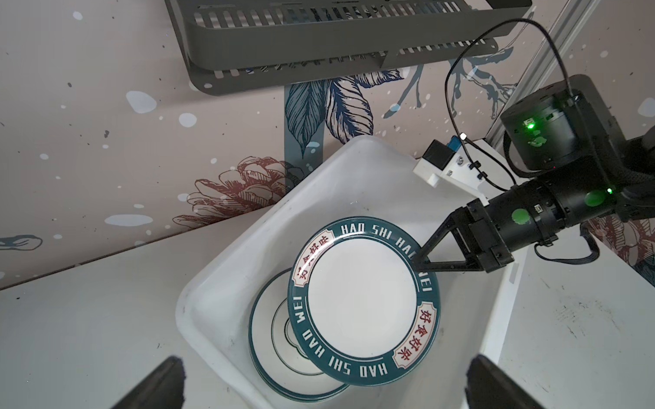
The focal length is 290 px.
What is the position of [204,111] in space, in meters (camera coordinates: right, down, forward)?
(-0.181, -0.129, 0.430)

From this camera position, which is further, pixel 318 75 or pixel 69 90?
pixel 69 90

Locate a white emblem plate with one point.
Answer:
(283, 354)

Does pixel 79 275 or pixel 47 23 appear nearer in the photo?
pixel 47 23

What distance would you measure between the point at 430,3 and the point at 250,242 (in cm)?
39.3

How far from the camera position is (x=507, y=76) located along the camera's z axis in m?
0.723

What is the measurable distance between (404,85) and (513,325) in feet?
1.508

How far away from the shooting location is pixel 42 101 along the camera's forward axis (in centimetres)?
32.6

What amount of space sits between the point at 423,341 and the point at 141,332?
394 millimetres

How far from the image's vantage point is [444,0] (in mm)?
418

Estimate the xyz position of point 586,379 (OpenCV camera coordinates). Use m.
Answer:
(0.410, 0.260, 0.470)

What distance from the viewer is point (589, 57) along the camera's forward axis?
2.102ft

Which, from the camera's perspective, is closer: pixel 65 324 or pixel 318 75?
pixel 318 75

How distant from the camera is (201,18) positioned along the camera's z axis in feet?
0.928

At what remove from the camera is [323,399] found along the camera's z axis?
391 mm

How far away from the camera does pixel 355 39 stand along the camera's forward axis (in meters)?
0.270

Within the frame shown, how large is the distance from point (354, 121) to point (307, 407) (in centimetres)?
46.3

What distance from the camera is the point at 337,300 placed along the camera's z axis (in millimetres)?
346
